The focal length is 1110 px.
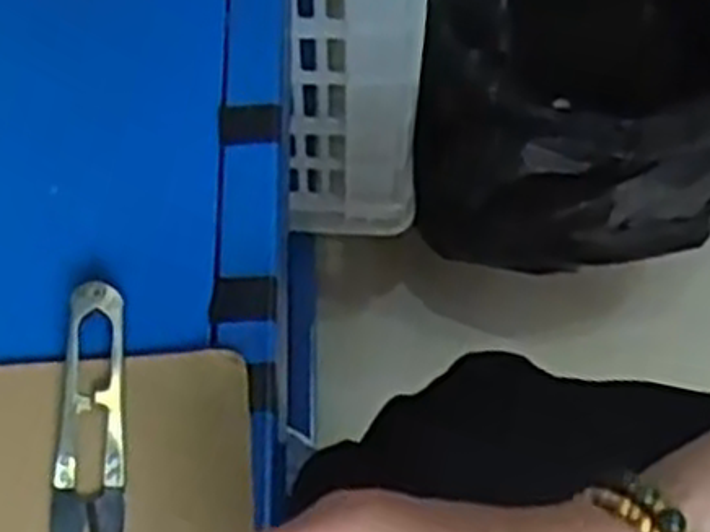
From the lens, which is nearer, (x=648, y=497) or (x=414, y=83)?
(x=648, y=497)

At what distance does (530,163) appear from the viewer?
85.6cm

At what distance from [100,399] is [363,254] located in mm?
762

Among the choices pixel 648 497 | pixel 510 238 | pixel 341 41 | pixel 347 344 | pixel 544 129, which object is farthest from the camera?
pixel 347 344

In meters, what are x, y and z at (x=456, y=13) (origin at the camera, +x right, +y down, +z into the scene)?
(0.081, -0.201, 0.894)

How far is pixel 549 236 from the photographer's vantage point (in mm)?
913

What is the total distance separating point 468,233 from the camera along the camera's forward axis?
0.932m

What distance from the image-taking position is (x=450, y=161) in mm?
893

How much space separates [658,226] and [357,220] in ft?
0.827

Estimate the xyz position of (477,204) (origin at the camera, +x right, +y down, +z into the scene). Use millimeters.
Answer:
(99, -50, 907)

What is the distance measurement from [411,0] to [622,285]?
0.516 metres

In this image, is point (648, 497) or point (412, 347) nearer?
point (648, 497)

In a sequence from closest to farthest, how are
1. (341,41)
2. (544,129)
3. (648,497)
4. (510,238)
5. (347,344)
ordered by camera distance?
(648,497) < (341,41) < (544,129) < (510,238) < (347,344)

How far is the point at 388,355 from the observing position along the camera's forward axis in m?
1.051

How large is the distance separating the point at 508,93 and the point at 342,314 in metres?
0.354

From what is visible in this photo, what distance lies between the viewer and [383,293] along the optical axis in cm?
110.6

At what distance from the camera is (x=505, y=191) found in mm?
886

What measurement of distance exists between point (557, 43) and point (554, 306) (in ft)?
0.898

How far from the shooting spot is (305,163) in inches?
35.12

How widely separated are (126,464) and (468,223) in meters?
0.607

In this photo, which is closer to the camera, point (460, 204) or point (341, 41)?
point (341, 41)

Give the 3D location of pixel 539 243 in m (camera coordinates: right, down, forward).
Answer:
(0.151, -0.019, 0.918)

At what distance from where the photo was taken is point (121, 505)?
345 millimetres
